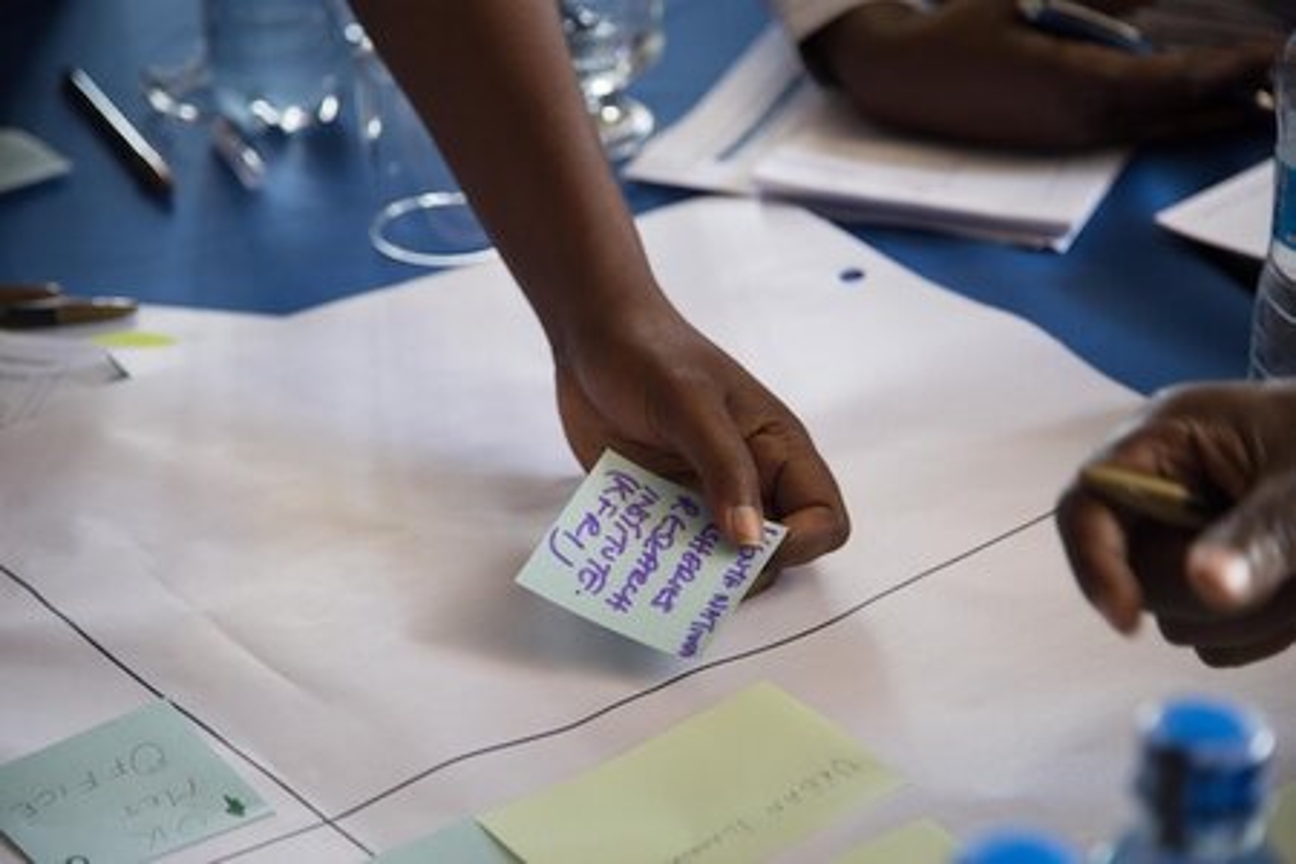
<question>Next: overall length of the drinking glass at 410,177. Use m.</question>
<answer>0.13 m</answer>
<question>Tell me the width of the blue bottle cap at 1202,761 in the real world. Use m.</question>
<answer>0.04 m</answer>
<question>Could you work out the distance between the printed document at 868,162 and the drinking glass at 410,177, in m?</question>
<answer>0.24 m</answer>
